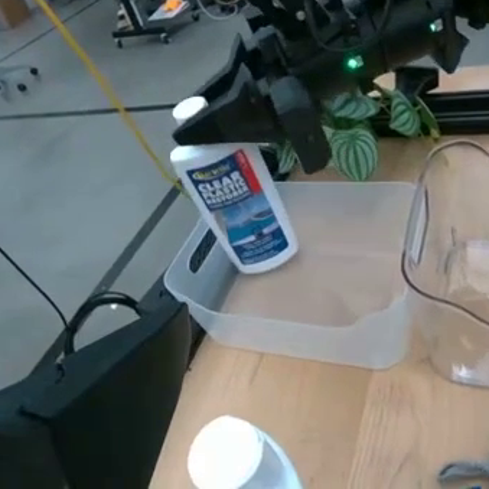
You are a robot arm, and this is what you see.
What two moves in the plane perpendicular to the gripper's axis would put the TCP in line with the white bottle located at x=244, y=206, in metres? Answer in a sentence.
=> The in-plane displacement from the gripper axis to the white bottle located at x=244, y=206 amounts to 0.060 m left and 0.061 m down.
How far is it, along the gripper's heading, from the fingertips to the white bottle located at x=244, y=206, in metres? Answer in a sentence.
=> Along the gripper's pointing direction, the white bottle located at x=244, y=206 lies ahead of the fingertips by 0.292 m.
